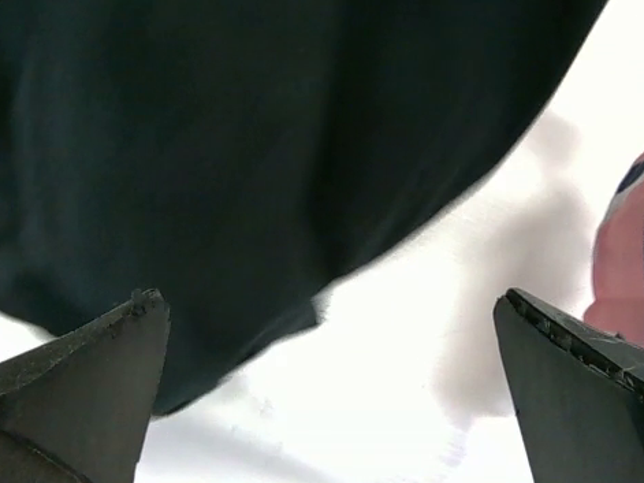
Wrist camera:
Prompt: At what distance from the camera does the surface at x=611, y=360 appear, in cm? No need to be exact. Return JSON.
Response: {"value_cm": 9}

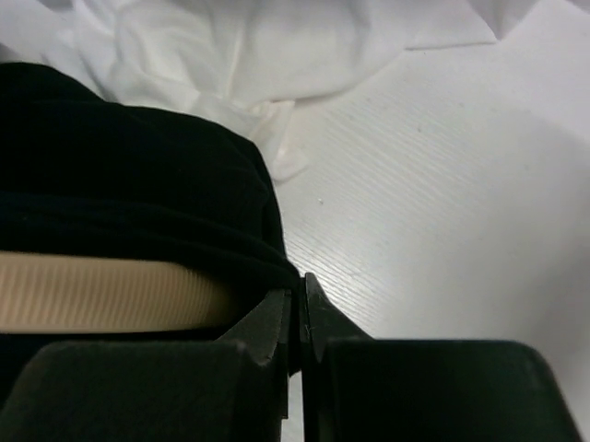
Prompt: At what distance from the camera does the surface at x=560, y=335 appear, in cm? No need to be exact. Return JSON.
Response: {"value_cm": 26}

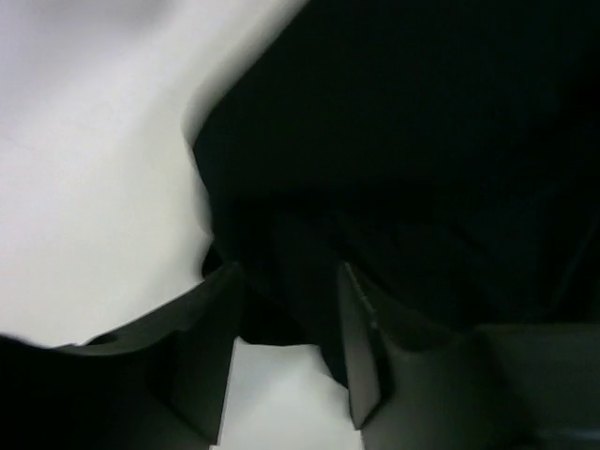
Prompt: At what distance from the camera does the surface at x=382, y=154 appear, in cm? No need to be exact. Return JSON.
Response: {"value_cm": 24}

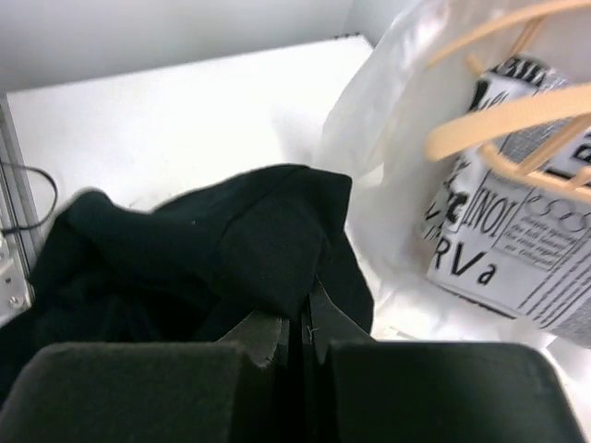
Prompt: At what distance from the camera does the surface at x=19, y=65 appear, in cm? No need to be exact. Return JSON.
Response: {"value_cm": 63}

